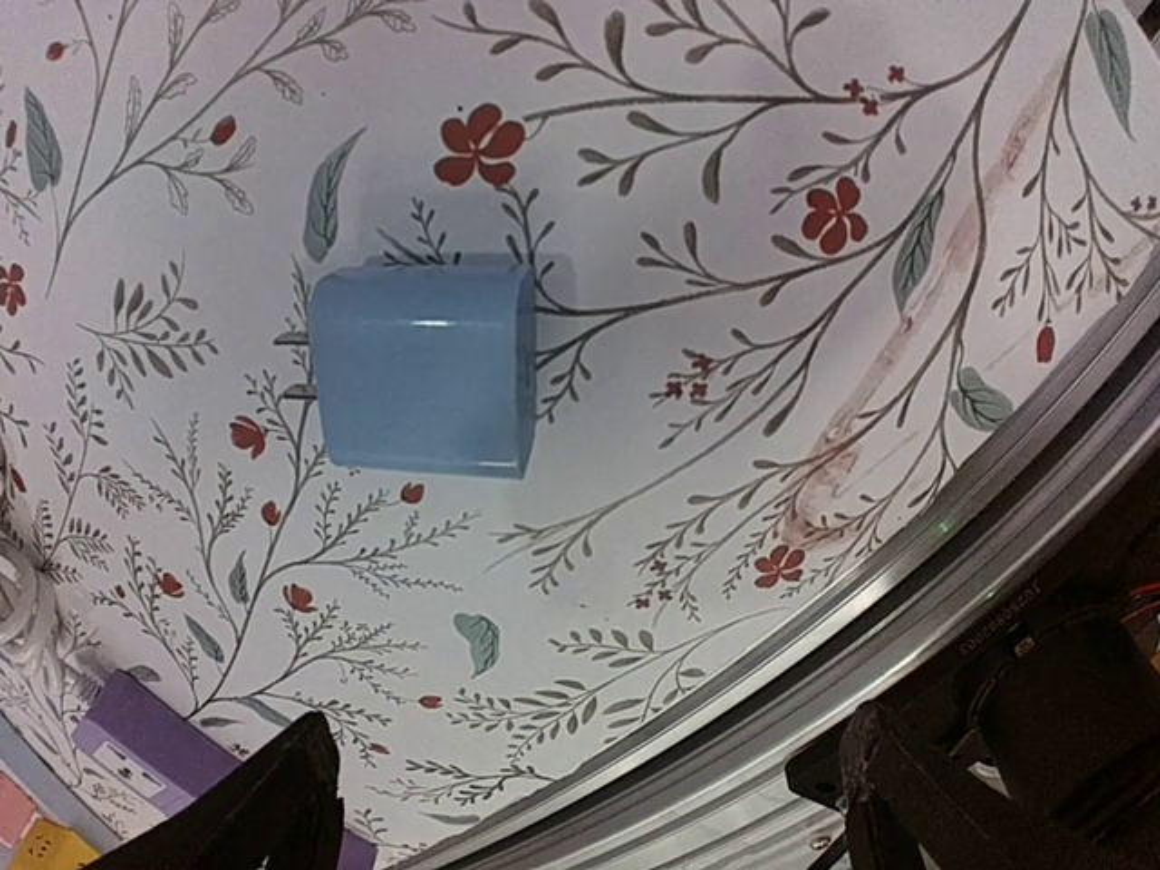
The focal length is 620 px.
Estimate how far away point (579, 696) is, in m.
0.19
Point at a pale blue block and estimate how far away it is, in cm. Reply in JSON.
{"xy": [425, 348], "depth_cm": 11.0}
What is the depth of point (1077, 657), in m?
0.14
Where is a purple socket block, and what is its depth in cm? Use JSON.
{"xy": [131, 733], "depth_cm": 19.3}
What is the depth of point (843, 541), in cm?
15.7
